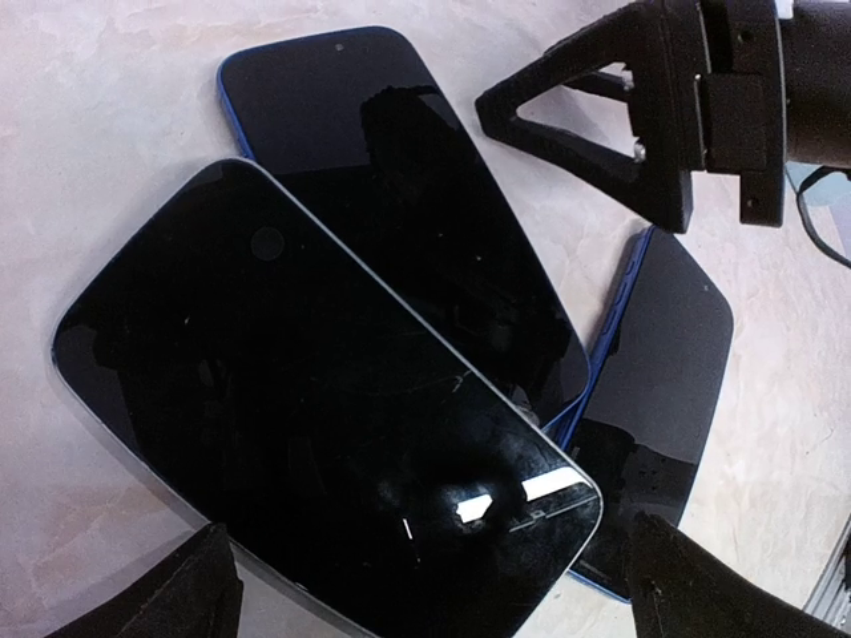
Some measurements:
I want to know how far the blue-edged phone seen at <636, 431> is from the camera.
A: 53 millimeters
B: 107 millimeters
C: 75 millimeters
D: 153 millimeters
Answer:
D
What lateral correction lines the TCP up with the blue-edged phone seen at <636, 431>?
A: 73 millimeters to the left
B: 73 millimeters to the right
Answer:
B
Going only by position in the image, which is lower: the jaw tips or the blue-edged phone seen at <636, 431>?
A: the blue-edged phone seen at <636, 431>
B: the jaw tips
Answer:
B
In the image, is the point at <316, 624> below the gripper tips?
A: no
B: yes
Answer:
B
